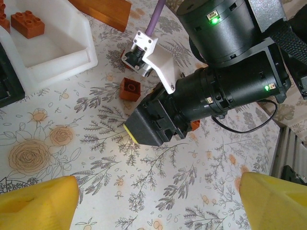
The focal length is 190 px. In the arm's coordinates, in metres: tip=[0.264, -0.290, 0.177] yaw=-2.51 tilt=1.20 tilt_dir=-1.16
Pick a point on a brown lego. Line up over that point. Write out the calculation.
Brown lego: pixel (130, 89)
Where the gripper would land: (86, 228)
Gap right in the picture ≈ 0.023 m
Gap up in the picture ≈ 0.205 m
Picture right, in the arm's axes = (cos(yaw), sin(yaw)) = (cos(-2.51), sin(-2.51)) = (-0.807, -0.590)
Picture up, in the arm's axes = (-sin(yaw), cos(yaw)) = (0.590, -0.807)
Move = gap right × picture right + gap up × picture up = 0.023 × (-0.807, -0.590) + 0.205 × (0.590, -0.807) = (0.102, -0.179) m
Target = tip + move = (0.264, -0.290) + (0.102, -0.179) = (0.366, -0.469) m
Distance to move = √(0.102² + (-0.179)²) = 0.206 m
Already lined up (within 0.02 m)? 0.206 ≥ 0.02, so no
